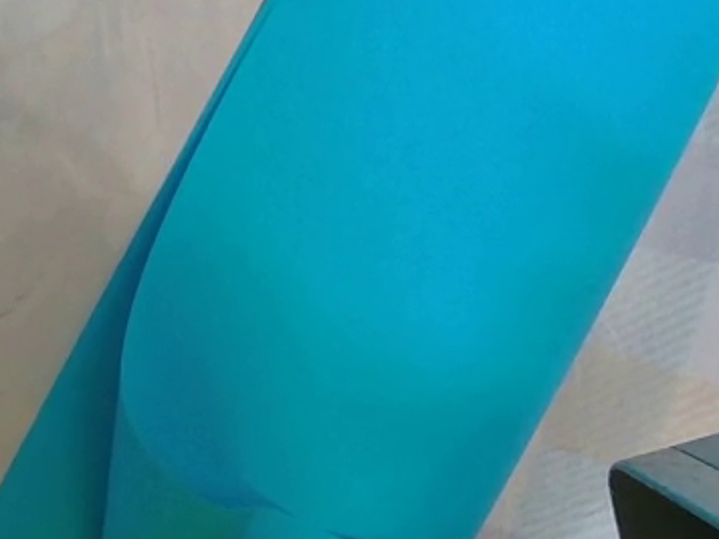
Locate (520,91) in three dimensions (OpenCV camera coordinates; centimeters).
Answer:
(2.0, -2.2, 10.5)

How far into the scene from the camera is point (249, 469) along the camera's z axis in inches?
3.34

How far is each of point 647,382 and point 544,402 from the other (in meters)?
0.108

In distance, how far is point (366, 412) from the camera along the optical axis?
3.88 inches

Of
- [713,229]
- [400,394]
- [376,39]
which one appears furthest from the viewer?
[713,229]

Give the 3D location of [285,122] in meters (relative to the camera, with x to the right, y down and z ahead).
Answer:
(-0.007, -0.014, 0.076)

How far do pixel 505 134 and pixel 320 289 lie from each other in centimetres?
3.5

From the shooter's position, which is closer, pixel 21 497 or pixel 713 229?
pixel 21 497

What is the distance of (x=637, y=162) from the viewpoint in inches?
5.33

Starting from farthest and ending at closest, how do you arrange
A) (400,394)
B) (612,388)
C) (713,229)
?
(713,229) > (612,388) > (400,394)

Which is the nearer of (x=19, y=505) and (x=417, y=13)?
(x=19, y=505)

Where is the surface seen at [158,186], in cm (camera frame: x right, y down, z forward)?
(-1.7, -0.7, 6.7)

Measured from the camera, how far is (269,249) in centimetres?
7.9

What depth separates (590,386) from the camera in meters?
0.188

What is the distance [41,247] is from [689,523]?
0.307 ft

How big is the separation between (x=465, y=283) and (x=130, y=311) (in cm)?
5.2

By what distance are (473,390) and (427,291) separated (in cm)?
2.4

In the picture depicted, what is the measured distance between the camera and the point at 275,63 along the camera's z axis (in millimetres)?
74

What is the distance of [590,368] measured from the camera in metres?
0.185

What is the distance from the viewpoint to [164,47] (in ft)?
0.211

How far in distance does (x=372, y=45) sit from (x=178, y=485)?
1.91 inches

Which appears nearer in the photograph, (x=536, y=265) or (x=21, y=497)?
(x=21, y=497)

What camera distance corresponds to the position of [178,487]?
7.7 centimetres
